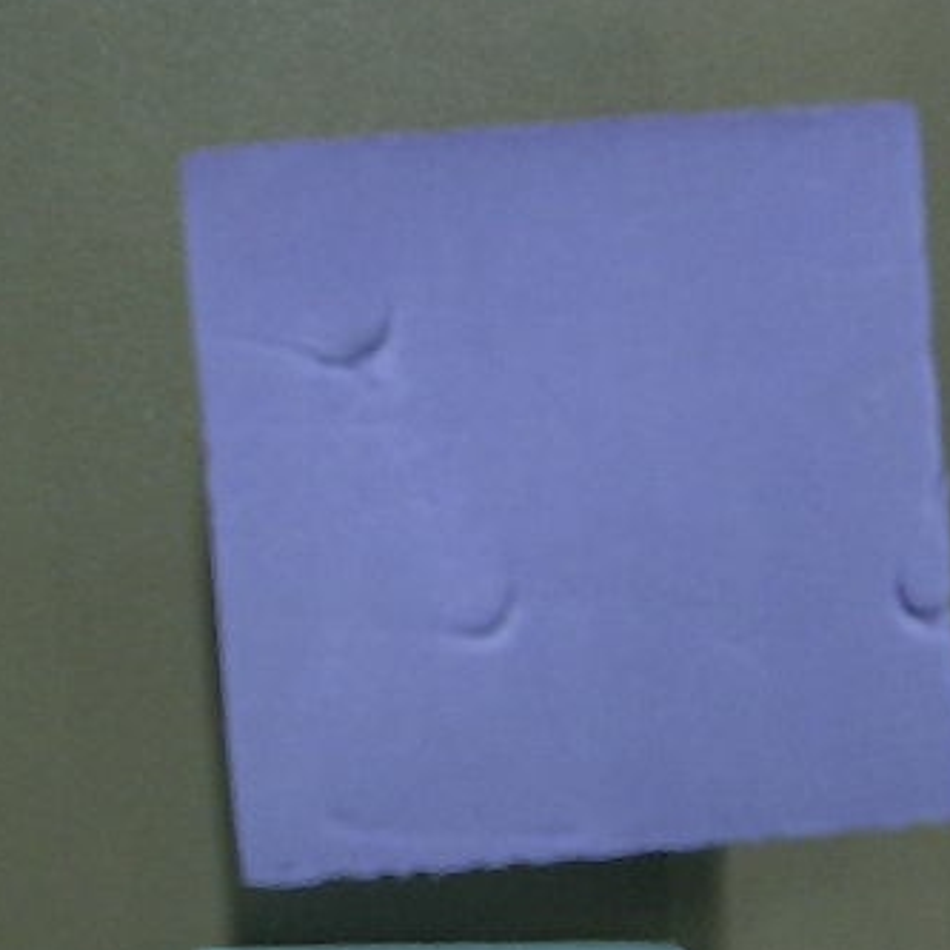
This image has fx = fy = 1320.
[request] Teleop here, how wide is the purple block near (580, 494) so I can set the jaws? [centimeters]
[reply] 6.0 cm
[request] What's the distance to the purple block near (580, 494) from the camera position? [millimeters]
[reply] 107 mm
